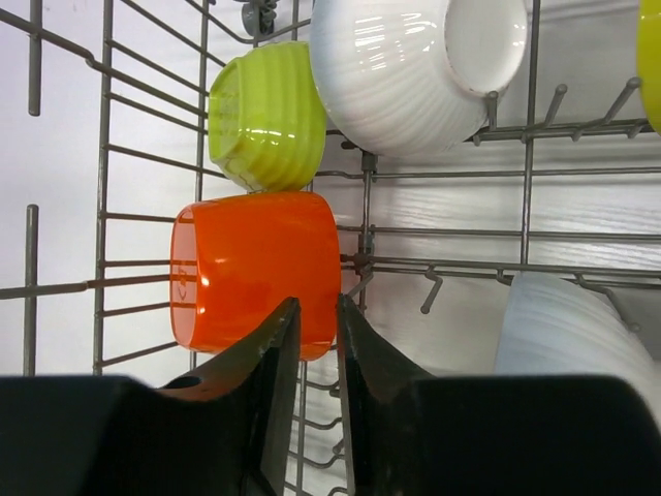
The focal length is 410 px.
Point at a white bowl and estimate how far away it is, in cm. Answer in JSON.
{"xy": [405, 69], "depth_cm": 18.4}
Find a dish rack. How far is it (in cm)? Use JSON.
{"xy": [600, 279], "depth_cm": 26.1}
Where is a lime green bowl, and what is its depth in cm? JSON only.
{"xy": [266, 114], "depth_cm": 24.2}
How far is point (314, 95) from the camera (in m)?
0.25
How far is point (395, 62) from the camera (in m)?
0.18
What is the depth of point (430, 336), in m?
0.31
